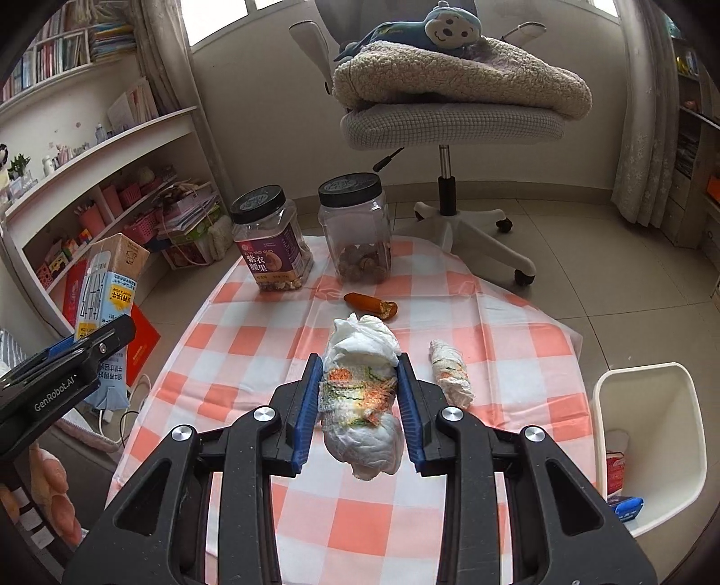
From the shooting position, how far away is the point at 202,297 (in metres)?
1.026

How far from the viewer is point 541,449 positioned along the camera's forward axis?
5.5cm

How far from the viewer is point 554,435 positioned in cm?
21.3

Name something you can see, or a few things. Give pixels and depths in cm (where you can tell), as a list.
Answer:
- crumpled white tissue wad (362, 396): 10.1 cm
- office chair (450, 121): 37.0 cm
- white bin (648, 432)

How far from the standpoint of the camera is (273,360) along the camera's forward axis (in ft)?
1.215

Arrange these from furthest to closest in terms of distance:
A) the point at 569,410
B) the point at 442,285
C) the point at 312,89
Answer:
1. the point at 312,89
2. the point at 442,285
3. the point at 569,410

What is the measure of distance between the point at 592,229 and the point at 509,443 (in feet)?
4.214

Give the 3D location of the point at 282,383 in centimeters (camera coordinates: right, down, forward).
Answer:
(-10.0, 11.5, 33.8)

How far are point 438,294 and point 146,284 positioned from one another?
1.481m

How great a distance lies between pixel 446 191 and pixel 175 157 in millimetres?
1326

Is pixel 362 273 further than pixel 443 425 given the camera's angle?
Yes

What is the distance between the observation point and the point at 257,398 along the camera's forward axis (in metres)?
0.327

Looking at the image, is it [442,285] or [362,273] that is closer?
[442,285]

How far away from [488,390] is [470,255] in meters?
0.665

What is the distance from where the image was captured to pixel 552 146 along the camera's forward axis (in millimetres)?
922

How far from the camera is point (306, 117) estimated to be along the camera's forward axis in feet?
3.409

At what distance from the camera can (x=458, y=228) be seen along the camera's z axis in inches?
30.05

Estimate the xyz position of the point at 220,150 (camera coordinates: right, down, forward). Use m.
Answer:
(-0.711, -0.737, 1.147)
